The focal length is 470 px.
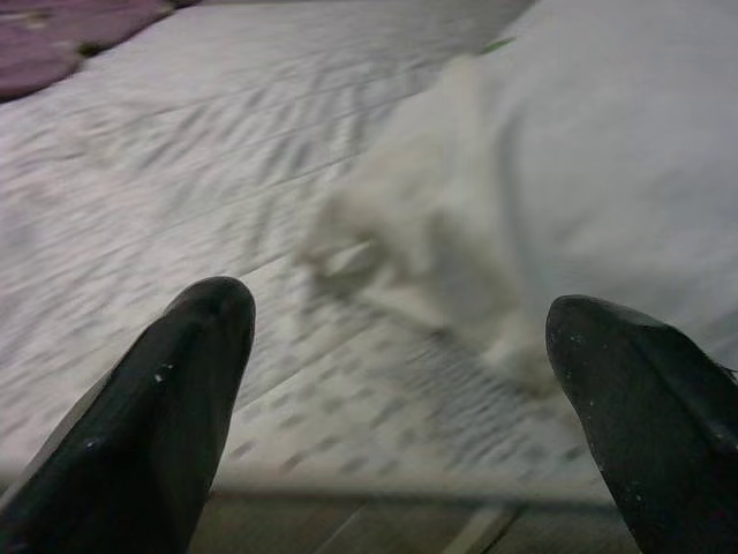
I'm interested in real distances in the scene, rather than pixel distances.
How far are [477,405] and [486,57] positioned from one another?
0.196 m

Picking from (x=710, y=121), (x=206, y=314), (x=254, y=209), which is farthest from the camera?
(x=254, y=209)

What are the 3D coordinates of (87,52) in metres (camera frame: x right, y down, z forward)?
(-0.543, -0.429, 0.890)

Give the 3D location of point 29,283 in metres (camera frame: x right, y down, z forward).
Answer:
(-0.254, 0.004, 0.346)

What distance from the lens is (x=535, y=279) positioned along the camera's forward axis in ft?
0.676

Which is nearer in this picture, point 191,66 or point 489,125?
point 489,125

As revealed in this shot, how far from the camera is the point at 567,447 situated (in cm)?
22.4

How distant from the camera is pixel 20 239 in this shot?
39.5 cm

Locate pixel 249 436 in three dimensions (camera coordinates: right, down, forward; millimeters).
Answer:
(-62, 80, 236)

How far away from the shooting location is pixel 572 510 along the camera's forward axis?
0.207m

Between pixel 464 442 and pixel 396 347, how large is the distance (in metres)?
0.070

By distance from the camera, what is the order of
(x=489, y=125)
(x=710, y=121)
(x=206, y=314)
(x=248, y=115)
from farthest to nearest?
(x=248, y=115), (x=489, y=125), (x=710, y=121), (x=206, y=314)

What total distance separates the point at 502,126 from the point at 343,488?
184 mm

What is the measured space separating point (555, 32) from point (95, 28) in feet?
3.462

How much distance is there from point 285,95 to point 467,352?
0.513 metres

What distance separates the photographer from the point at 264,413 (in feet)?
0.806

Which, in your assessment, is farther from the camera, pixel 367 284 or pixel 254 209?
pixel 254 209

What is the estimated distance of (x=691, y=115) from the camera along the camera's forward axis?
18.6 centimetres

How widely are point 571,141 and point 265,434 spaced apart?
0.658 ft

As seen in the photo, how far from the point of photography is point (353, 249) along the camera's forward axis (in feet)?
0.976

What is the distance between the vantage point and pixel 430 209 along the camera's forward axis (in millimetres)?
235

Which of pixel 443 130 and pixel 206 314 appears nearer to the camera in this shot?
pixel 206 314

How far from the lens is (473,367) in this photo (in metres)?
0.264
